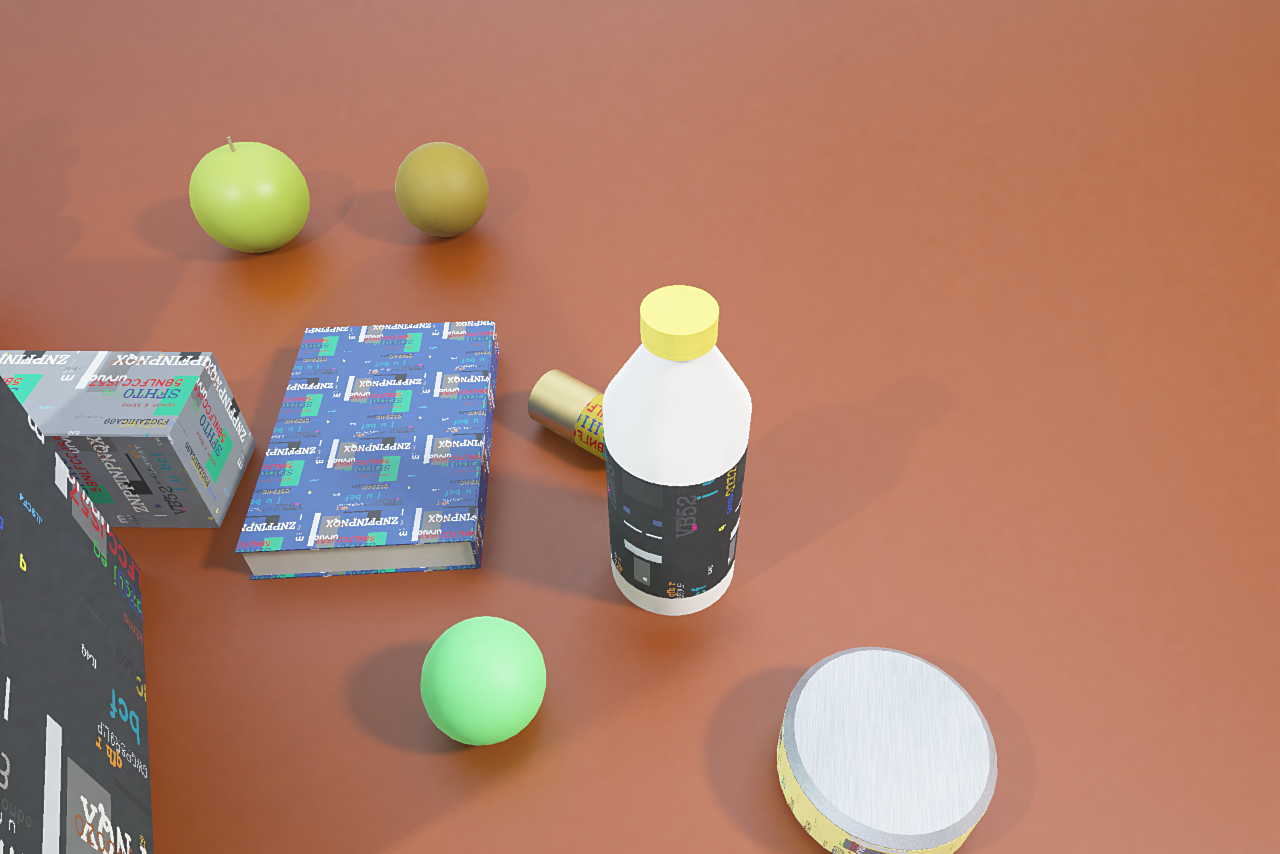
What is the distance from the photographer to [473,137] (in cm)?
76.9

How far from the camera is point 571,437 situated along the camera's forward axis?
1.647ft

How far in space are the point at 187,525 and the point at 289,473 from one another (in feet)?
0.206

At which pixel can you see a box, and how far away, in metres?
(138, 430), 0.428 metres

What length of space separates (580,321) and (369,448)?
0.574 ft

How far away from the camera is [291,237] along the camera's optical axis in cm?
64.2

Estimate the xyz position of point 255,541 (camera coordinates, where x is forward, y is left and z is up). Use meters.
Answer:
(0.443, 0.191, -0.057)

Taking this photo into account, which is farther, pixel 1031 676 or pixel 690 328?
pixel 1031 676

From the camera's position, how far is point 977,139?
75.8 cm

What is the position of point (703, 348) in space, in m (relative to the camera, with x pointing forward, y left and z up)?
(0.339, -0.024, 0.030)

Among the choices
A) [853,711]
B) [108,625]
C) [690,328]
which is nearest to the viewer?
[690,328]

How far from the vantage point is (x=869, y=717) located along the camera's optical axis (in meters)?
0.364

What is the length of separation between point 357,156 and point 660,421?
518 millimetres

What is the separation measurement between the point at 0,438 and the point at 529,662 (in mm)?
223

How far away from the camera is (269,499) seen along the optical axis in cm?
46.1

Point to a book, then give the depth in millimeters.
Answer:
(378,454), 482 millimeters

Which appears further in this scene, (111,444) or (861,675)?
(111,444)

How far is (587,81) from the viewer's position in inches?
33.09

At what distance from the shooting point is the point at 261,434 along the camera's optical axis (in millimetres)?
527
